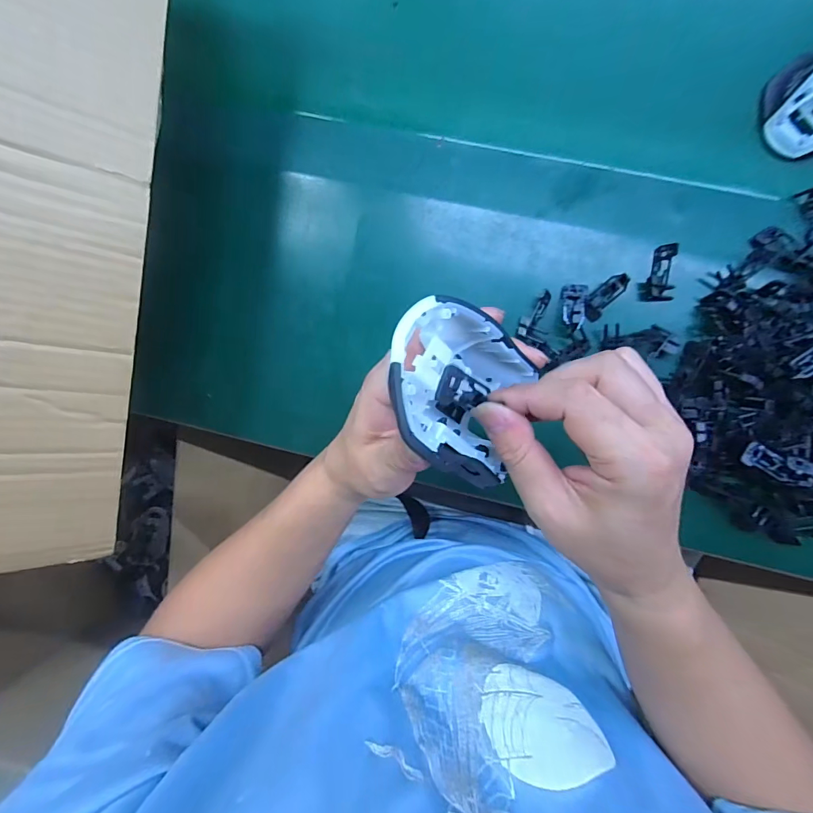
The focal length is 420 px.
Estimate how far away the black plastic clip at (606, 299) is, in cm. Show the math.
Opposite edges: (625, 273), (585, 316)
Real span ≈ 5.0 cm
Span in pixels = √((625 - 585)² + (316 - 273)²) = 59 px
Distance from the camera = focal length × real span / span in pixels = 420 × 5.0 / 59 = 35.6 cm
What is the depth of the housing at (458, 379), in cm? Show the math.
Opposite edges: (482, 310), (430, 466)
Real span ≈ 8.3 cm
Span in pixels = √((482 - 430)² + (466 - 310)²) = 164 px
Distance from the camera = focal length × real span / span in pixels = 420 × 8.3 / 164 = 21.3 cm
